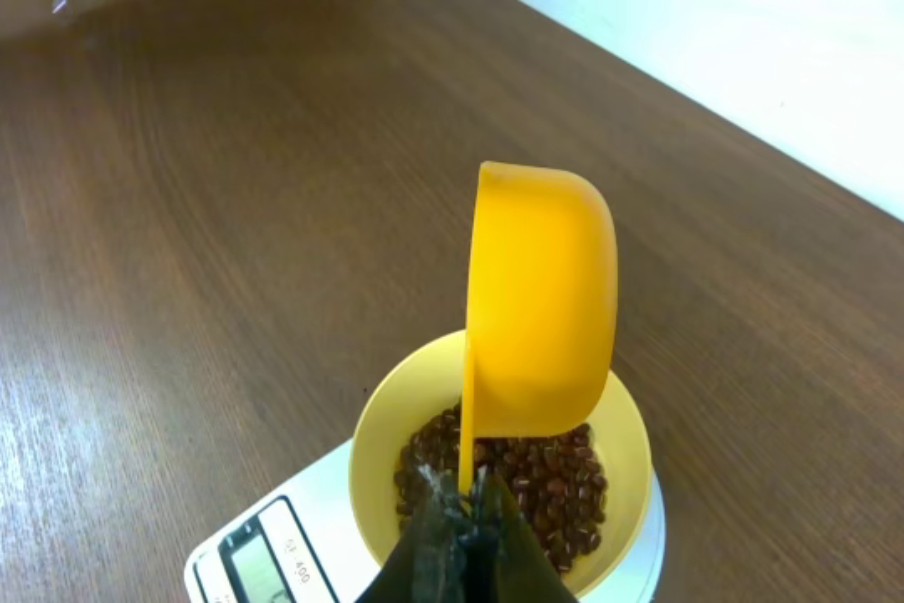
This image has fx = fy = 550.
Would you say the bowl at (384, 419) is less than 3.4 inches from the gripper's fingertips?
1) No
2) Yes
1
Is the orange-yellow scoop at (539, 302) on the left or right of the gripper as seen in the photo?
1) right
2) left
1
How far vertically does the orange-yellow scoop at (539, 302) sit from the gripper's forward line, in the gripper's own frame?
1) 1 inch up
2) 1 inch down
1
Quick one: depth of the orange-yellow scoop at (539, 302)?
1) 3 inches
2) 2 inches
3) 4 inches
3
